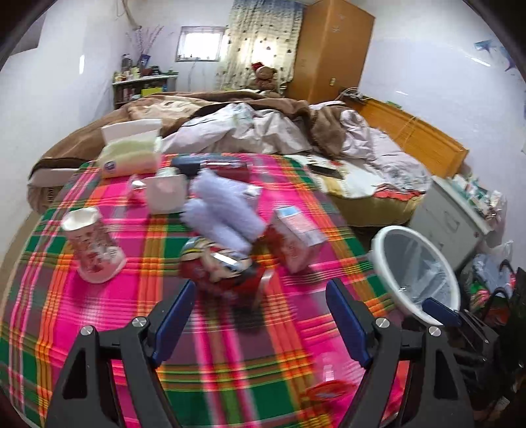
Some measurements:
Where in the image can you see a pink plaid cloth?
x=99, y=296
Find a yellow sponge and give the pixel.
not in frame
